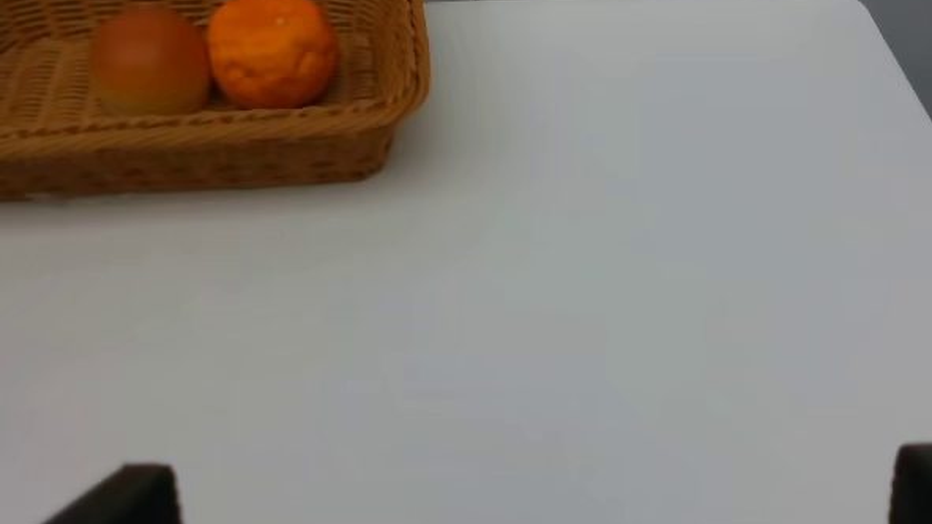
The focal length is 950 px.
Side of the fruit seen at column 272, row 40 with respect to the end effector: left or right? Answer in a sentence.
The lateral correction needed for the fruit seen at column 272, row 40 is to the left.
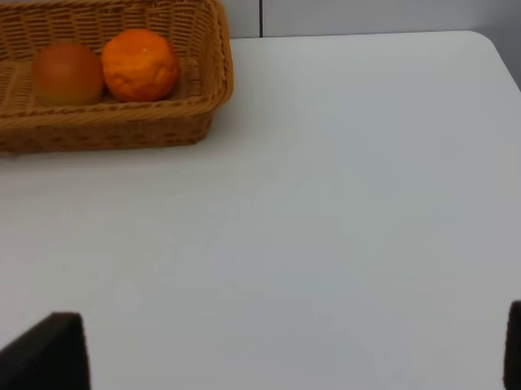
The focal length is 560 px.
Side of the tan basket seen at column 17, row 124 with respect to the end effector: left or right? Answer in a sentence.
The lateral correction needed for the tan basket seen at column 17, row 124 is to the left.
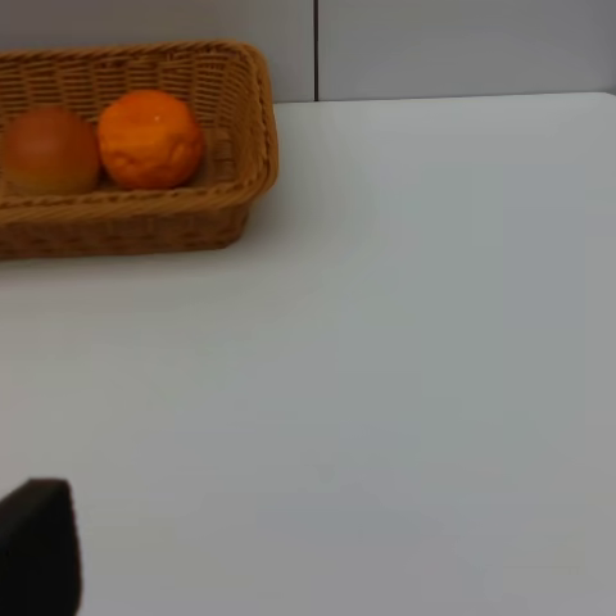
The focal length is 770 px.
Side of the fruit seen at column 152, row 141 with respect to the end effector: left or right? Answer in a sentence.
The lateral correction needed for the fruit seen at column 152, row 141 is to the left.
